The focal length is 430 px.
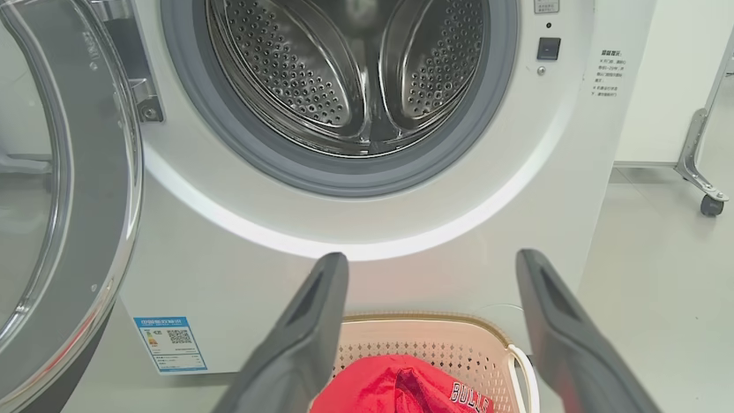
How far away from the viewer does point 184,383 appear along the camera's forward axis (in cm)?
65.9

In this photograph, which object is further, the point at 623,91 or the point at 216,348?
the point at 216,348

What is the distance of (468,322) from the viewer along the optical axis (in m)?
0.549

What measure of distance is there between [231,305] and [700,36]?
3.965 feet

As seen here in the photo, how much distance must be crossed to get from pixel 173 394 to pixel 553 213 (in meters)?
0.580

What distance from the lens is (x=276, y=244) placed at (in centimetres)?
54.0

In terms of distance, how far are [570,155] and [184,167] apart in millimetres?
428

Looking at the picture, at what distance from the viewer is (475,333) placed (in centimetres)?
55.1

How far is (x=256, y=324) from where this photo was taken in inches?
22.86

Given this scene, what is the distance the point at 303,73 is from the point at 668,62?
3.268 feet

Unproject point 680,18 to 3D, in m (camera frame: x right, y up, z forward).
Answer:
(0.758, 0.459, 0.957)

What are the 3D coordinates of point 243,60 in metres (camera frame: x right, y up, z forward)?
(-0.138, 0.165, 0.516)

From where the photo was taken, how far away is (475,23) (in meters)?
0.419

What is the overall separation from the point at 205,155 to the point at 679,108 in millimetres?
1195

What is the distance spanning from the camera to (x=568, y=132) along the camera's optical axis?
455mm

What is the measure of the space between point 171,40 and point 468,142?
0.315 metres

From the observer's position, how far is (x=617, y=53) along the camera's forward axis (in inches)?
16.10

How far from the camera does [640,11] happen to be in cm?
38.7

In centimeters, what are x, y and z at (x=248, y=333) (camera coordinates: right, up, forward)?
(-15.5, -16.9, 59.0)

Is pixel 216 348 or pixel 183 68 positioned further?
pixel 216 348
